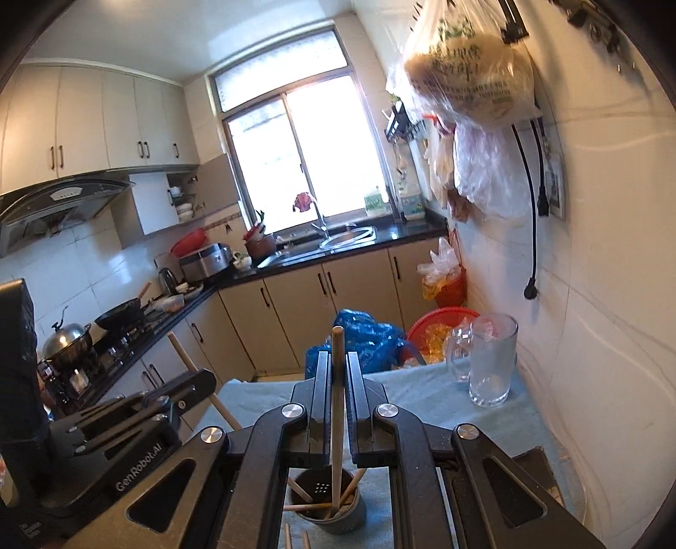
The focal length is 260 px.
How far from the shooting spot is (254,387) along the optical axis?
1.988ft

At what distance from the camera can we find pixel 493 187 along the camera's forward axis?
450 mm

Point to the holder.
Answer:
[327, 507]

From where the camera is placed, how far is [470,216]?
842 mm

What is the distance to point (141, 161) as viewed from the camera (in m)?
1.14

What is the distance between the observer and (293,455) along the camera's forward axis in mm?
68

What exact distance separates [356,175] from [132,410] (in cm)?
194.4

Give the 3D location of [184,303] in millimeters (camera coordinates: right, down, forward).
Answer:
(-851, 65, 1313)

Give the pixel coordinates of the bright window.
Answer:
[304,160]

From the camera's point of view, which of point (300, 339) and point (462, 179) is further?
point (300, 339)

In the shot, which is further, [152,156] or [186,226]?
[186,226]

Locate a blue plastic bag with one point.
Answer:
(363, 338)

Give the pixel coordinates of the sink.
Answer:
(347,236)

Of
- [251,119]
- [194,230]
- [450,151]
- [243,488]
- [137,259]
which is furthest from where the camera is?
[194,230]

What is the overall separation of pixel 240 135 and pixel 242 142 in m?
0.07

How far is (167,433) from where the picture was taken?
86 millimetres

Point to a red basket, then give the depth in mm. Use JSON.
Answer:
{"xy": [444, 325], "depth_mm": 876}

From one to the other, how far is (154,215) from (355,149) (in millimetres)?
1497

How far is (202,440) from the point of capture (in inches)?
2.39

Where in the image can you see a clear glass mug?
(492, 362)

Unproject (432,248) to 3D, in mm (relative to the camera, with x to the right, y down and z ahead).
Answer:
(530, -227, 1297)

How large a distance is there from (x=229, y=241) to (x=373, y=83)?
5.549 ft

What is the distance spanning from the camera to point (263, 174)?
74.35 inches
